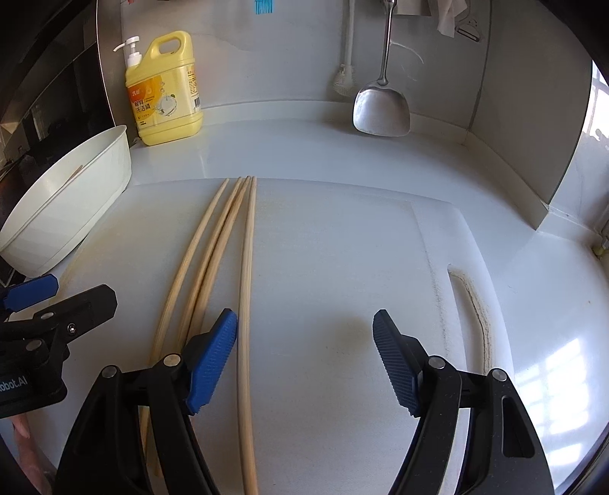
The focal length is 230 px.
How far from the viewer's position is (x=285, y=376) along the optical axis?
107 mm

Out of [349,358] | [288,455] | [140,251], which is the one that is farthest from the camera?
[140,251]

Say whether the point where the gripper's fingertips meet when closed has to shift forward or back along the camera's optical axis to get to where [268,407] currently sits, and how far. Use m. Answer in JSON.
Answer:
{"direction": "back", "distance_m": 0.033}

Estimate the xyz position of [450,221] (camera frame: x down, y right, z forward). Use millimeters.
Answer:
(-36, 135, 187)

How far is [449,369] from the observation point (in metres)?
0.064

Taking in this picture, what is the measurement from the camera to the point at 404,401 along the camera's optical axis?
0.068 meters

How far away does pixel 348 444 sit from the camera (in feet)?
0.276

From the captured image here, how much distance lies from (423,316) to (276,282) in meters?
0.094

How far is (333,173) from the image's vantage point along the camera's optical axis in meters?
0.243

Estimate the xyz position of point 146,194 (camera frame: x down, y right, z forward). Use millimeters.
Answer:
(-75, -182, 214)

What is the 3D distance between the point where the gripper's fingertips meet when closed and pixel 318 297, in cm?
1.7

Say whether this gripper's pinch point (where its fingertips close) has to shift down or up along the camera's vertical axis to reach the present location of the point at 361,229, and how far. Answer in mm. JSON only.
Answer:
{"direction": "up", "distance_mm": 60}

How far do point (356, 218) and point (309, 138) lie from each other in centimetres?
20.2

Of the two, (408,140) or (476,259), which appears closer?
(476,259)

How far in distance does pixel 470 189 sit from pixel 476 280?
17.8 centimetres

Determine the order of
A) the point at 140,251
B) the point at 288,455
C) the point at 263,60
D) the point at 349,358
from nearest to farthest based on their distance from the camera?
1. the point at 288,455
2. the point at 349,358
3. the point at 140,251
4. the point at 263,60

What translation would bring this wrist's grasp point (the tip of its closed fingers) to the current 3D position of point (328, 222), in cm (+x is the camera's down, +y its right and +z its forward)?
(-6.6, 1.6, 4.9)

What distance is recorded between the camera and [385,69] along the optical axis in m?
0.260

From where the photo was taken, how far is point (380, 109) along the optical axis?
29.6cm

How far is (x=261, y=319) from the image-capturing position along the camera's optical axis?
127mm

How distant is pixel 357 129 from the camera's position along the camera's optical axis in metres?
0.352

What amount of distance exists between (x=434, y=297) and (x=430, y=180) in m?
0.182

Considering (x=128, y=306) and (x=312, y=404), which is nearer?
(x=312, y=404)

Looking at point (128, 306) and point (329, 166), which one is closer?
point (128, 306)

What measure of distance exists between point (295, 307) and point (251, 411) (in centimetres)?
6.3

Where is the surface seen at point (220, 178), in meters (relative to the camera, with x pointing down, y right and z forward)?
(-0.086, -0.091, 0.226)

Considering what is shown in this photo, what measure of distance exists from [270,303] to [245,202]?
100mm
